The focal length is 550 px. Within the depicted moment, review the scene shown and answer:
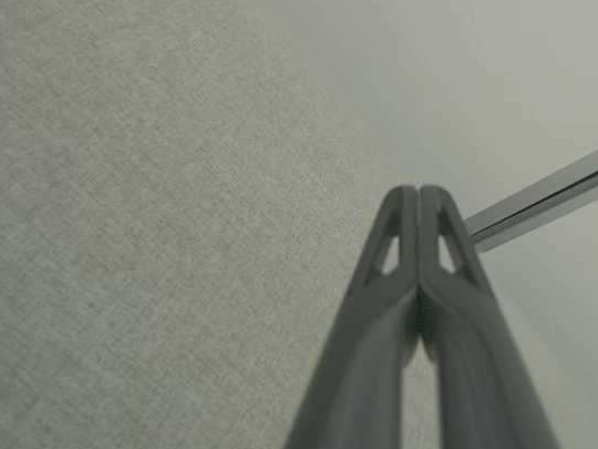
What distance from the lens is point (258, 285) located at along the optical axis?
0.827 feet

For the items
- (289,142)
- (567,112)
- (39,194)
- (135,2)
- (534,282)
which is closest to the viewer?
(39,194)

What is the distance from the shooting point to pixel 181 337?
8.49 inches

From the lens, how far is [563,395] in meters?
0.444

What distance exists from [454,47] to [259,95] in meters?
0.408

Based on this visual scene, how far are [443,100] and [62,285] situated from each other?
583 mm

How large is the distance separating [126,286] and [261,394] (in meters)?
0.065

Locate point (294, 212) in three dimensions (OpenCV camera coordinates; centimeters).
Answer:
(-0.2, -0.7, 29.5)

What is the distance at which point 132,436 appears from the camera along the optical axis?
0.190 m

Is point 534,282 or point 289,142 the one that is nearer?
point 289,142

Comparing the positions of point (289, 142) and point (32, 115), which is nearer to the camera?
point (32, 115)

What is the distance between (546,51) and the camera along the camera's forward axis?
605 millimetres

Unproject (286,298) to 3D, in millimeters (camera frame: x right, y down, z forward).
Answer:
(-5, 33, 260)

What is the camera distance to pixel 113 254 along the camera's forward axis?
21.3 cm

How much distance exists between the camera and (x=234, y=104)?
0.304 meters

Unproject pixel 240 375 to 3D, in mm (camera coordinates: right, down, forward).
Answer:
(-20, 57, 225)

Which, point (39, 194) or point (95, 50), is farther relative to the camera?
point (95, 50)

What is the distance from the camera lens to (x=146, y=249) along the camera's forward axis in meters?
0.223

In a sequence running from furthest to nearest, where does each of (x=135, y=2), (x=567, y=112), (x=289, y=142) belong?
1. (x=567, y=112)
2. (x=289, y=142)
3. (x=135, y=2)

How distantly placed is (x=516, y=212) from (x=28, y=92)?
2.173 ft

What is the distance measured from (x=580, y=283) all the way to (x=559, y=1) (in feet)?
1.391

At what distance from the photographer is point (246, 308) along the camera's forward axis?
242 millimetres

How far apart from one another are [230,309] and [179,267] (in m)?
0.026
